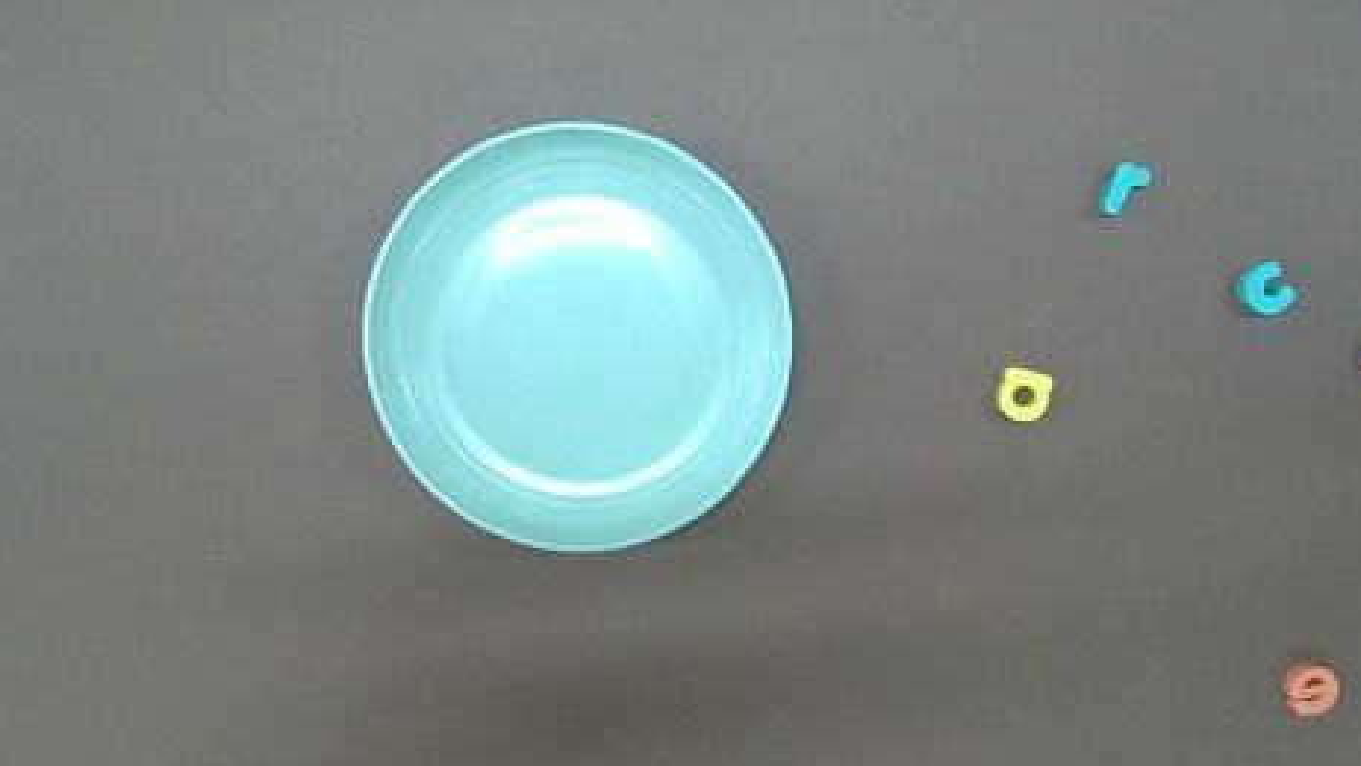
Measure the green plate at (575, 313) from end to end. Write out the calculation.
Real size ≈ 19.7 cm
Endpoints: (363, 337), (790, 337)
Size in the image = 790 - 363 = 427 px
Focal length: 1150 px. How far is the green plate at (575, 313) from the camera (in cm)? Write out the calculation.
Depth = focal length × real size / size in the image = 1150 × 19.7 / 427 = 53.1 cm
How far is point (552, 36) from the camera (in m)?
0.529
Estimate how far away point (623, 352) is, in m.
0.547
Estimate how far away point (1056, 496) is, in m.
0.569
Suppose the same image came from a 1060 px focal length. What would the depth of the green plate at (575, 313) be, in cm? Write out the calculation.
Depth = focal length × real size / size in the image = 1060 × 19.7 / 427 = 48.9 cm
